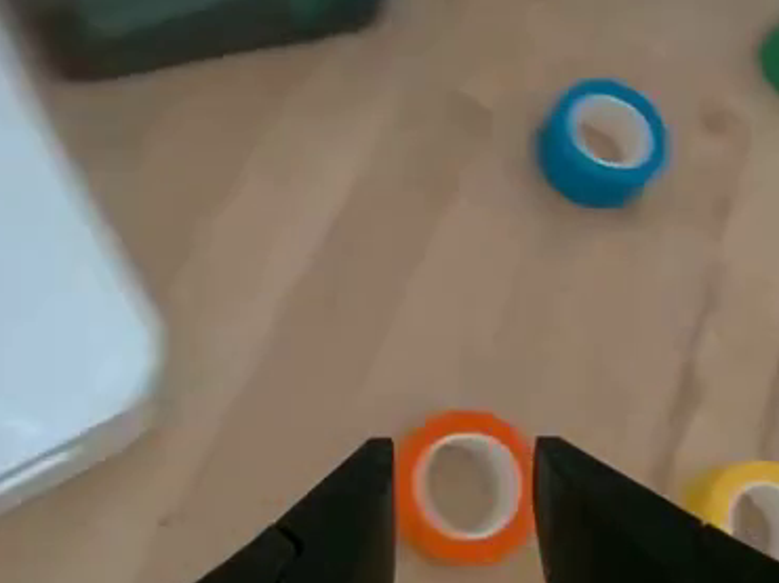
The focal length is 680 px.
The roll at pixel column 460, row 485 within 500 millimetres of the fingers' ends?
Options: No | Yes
Yes
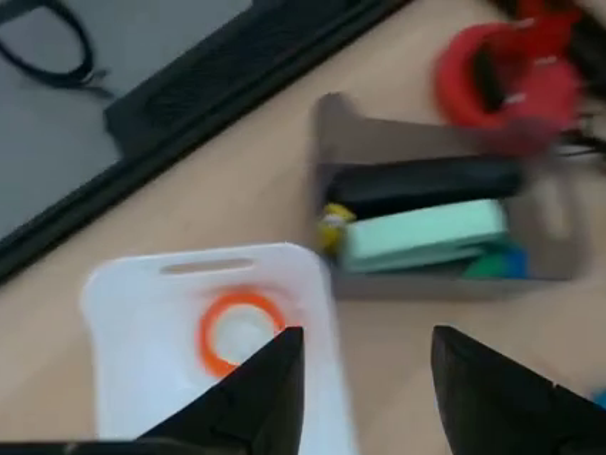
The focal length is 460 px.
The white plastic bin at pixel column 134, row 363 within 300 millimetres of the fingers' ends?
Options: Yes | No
Yes
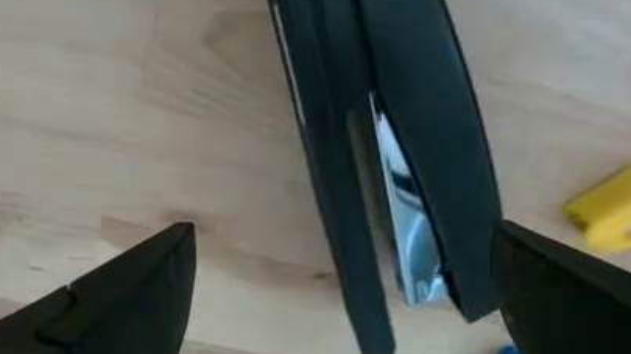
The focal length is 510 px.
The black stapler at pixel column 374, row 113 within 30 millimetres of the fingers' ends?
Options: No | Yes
No
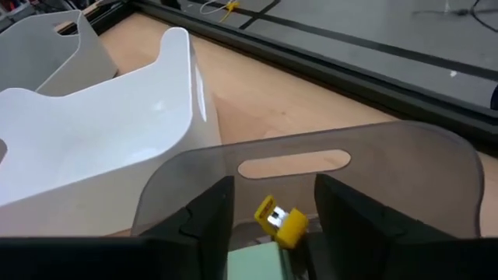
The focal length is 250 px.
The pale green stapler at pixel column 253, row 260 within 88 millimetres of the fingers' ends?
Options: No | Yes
Yes
